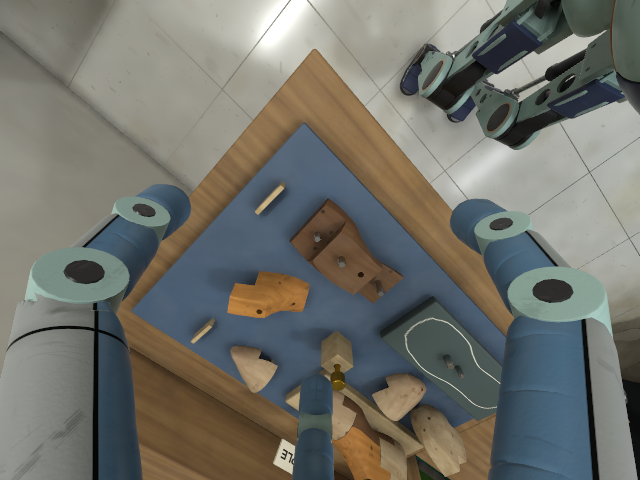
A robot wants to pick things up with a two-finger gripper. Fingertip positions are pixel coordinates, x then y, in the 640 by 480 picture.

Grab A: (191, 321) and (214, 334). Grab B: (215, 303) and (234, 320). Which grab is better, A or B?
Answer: A

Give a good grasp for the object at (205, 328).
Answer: [[194, 322], [212, 334]]

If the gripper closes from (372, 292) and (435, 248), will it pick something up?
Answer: No

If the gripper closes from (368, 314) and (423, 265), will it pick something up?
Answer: No

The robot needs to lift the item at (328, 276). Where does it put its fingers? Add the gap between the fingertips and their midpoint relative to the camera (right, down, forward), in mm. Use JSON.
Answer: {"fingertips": [[324, 278], [374, 234]], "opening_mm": 77, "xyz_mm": [31, 20, 320]}

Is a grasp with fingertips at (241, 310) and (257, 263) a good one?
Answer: Yes

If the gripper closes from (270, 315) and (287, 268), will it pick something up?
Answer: Yes

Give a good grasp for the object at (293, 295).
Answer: [[262, 258], [276, 318]]

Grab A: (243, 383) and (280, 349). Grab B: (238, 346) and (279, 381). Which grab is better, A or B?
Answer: A

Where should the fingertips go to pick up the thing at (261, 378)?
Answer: [[235, 373], [266, 346]]

